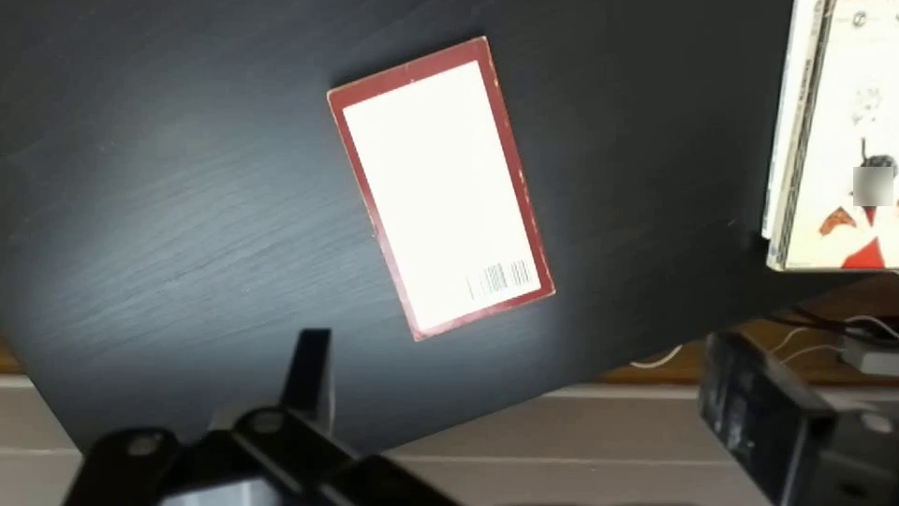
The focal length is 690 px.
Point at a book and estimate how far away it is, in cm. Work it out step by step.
Position in the image: (445, 193)
Opposite edges: (404, 63), (493, 315)
Span in pixels = √((493 − 404)² + (315 − 63)²) = 267 px
Real span ≈ 19.0 cm
Depth = focal length × real span / span in pixels = 690 × 19.0 / 267 = 49.1 cm
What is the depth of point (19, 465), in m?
0.822
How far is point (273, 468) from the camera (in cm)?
10.3
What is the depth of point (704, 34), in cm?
43.7
